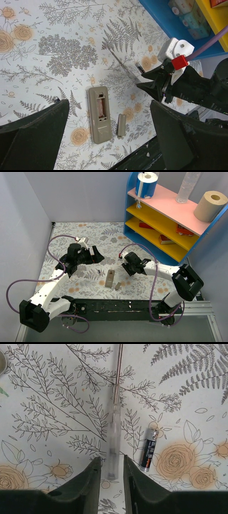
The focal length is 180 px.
The distance of the long thin stick at pixel (115, 415) from the spot at pixel (15, 465) is about 10.4 cm.
From the viewpoint of this photo, the long thin stick at pixel (115, 415) is 16.1 cm away.
In camera coordinates, the spot at pixel (94, 456) has a depth of 17.0 cm.
Seen from the camera, the spot at pixel (36, 466) lies at a depth of 16.6 cm.
Checking the spot at pixel (150, 509) against the spot at pixel (12, 460), the farther from the camera turns out to be the spot at pixel (12, 460).
The picture puts the spot at pixel (15, 465) at a depth of 16.3 cm.
